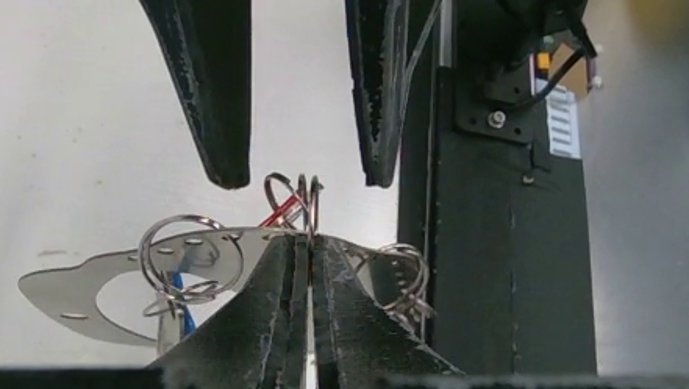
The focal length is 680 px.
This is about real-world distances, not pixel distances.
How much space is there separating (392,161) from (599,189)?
465mm

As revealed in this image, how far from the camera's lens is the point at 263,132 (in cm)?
50.2

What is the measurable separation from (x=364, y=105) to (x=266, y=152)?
362mm

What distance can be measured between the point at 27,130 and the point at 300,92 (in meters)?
0.20

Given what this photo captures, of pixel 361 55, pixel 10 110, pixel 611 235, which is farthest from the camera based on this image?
pixel 611 235

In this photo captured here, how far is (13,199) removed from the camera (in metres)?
0.43

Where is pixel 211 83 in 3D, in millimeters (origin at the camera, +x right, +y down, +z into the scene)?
(-29, -24, 146)

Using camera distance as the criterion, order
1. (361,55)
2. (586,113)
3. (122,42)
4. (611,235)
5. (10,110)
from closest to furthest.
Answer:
(361,55), (10,110), (122,42), (611,235), (586,113)

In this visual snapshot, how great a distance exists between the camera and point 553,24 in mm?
524

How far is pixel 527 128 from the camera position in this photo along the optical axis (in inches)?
22.29

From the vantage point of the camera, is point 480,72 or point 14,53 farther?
point 480,72

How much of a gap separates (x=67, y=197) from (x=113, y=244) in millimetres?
44

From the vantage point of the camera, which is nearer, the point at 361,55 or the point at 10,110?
the point at 361,55

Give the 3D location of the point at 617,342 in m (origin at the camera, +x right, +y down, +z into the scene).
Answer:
(0.205, 0.111, 0.520)

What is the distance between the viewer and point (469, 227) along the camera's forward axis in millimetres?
522

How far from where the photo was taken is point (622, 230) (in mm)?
563

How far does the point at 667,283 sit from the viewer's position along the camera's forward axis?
21.82 inches

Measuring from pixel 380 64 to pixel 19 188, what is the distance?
375 mm

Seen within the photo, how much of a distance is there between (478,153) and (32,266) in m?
0.34

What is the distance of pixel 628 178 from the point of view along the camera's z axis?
1.921ft

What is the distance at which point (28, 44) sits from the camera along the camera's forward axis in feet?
1.56

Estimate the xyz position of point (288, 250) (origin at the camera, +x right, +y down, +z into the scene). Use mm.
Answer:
(-11, 11, 130)

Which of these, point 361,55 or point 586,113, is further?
point 586,113
